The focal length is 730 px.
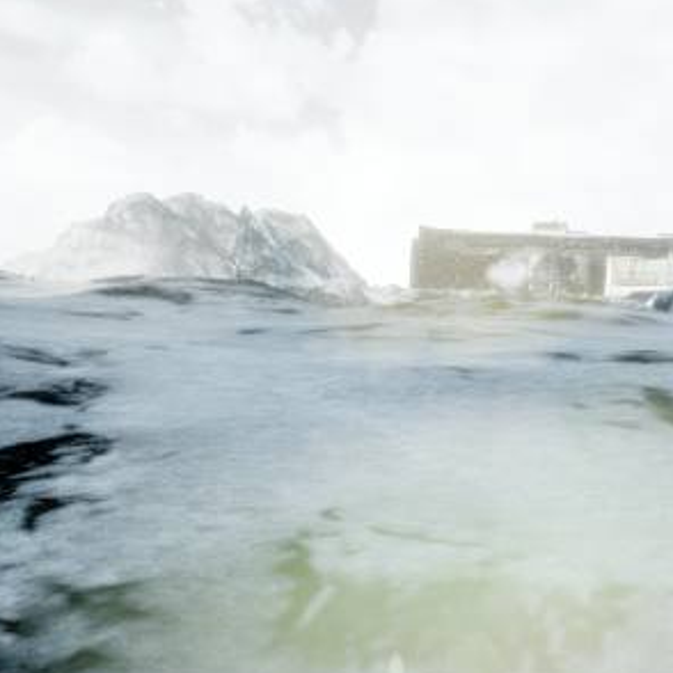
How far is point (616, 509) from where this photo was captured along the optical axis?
1.38m

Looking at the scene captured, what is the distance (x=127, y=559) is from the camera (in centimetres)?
121

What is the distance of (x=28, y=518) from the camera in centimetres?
140

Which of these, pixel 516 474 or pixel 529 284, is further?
pixel 529 284

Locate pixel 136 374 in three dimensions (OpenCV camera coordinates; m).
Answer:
(-0.73, 0.16, 3.03)

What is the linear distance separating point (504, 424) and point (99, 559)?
1.23 metres

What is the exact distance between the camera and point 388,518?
1.33 m

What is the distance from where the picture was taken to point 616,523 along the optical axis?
1.30 m

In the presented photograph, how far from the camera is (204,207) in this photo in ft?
151

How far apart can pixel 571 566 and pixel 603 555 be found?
0.27 feet

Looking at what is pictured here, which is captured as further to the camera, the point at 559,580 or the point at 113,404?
the point at 113,404

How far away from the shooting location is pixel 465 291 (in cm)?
4651

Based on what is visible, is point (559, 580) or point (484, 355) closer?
point (559, 580)

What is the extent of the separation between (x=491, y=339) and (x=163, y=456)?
3121 millimetres

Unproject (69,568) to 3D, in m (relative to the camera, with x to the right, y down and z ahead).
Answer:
(-0.38, 0.35, 1.19)

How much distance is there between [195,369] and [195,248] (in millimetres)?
38455

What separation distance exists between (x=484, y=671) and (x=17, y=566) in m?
0.73

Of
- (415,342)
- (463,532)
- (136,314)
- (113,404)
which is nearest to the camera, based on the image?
(463,532)

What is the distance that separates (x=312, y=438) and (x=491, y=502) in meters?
0.66

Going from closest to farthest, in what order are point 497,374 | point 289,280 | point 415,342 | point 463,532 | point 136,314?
point 463,532 → point 497,374 → point 415,342 → point 136,314 → point 289,280

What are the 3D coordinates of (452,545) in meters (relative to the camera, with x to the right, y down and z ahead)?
(0.20, 0.35, 1.20)

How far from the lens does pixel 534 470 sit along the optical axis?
5.42ft

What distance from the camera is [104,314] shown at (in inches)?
269
